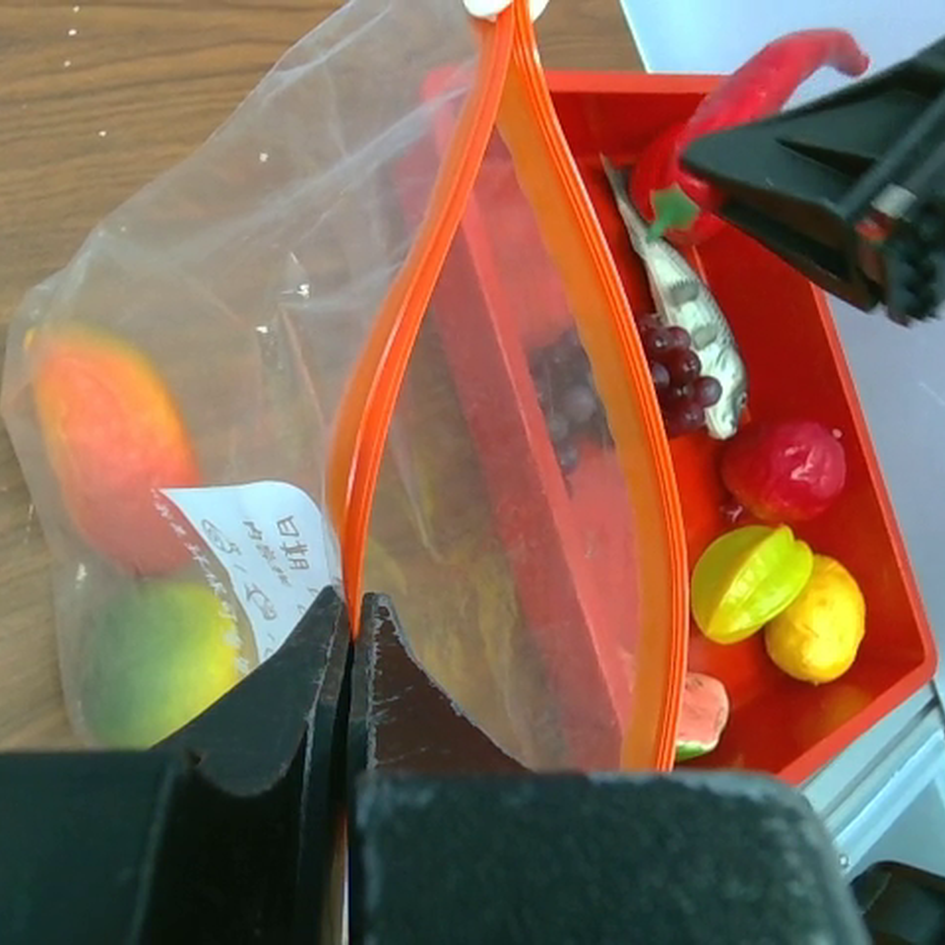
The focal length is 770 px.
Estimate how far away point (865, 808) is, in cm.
57.5
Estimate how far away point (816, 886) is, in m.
0.03
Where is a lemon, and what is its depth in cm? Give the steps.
Pixel: (749, 575)
Endpoints: (699, 625), (792, 532)
Span in pixels = sqrt((792 - 699)^2 + (625 - 532)^2) = 132 px
True span: about 9.1 cm
Depth = focal length * true span / span in pixels = 770 * 9.1 / 132 = 53.1 cm
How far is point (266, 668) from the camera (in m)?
0.10
